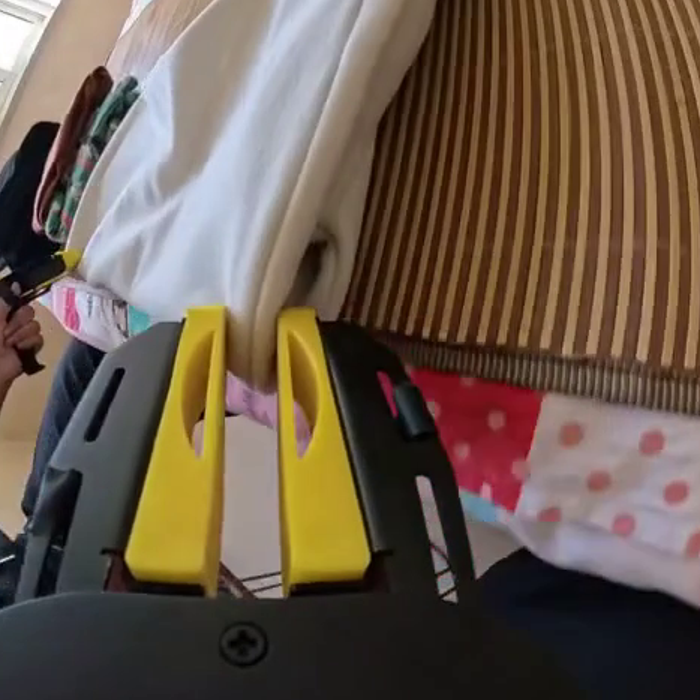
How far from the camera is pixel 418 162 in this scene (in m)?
0.175

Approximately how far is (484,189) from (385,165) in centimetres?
5.1

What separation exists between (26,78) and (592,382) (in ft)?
5.931

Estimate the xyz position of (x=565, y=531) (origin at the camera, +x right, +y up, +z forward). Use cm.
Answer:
(7.7, -6.1, 13.2)

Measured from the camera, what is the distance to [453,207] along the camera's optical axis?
0.163m

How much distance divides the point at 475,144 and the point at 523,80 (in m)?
0.035

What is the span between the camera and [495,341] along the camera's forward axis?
0.147 meters

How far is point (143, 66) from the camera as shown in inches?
22.00

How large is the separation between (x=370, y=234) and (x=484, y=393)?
0.085 meters

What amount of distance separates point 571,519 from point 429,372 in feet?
0.244

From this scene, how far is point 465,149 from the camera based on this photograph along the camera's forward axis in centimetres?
16.2

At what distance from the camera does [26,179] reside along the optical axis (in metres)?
0.615

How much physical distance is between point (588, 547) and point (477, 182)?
138mm

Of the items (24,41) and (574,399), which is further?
(24,41)

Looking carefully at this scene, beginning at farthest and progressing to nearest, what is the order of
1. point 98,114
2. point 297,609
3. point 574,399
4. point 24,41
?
1. point 24,41
2. point 98,114
3. point 574,399
4. point 297,609

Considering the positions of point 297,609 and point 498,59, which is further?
point 498,59

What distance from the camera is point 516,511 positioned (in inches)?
5.59

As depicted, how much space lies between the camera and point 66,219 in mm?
481

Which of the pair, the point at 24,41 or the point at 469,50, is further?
the point at 24,41

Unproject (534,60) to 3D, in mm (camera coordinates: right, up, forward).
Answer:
(83, 113, 143)

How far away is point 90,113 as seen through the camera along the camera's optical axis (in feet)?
1.627

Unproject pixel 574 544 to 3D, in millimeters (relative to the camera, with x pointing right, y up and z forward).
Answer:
(81, -66, 131)

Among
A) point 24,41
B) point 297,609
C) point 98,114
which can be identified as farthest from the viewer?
point 24,41
